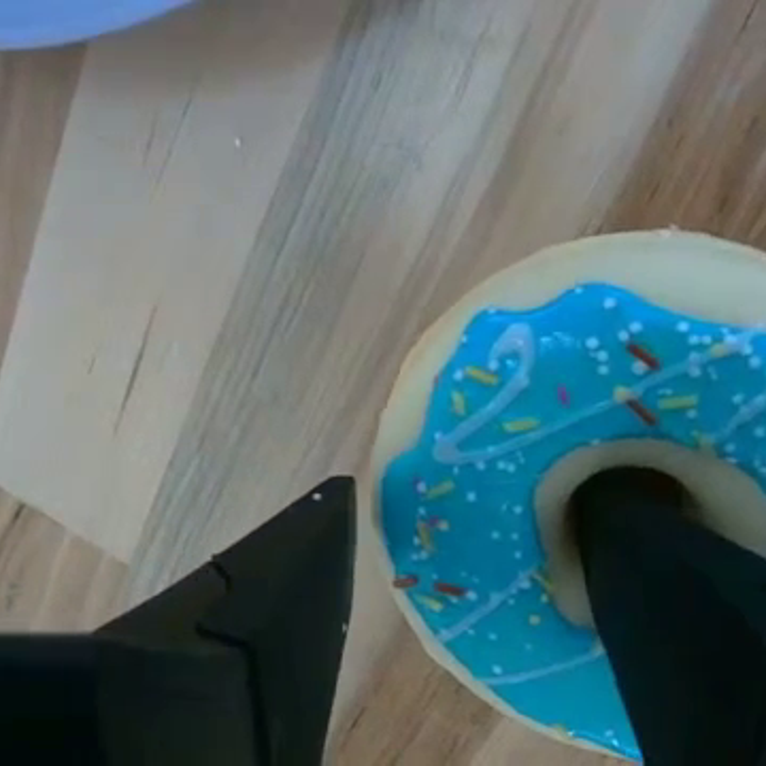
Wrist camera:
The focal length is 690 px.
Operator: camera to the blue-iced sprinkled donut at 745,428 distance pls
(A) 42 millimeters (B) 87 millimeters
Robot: (B)
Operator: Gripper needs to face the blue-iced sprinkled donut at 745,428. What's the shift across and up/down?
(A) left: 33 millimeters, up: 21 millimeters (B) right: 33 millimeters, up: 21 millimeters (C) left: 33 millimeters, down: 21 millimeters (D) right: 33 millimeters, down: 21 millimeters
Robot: (B)
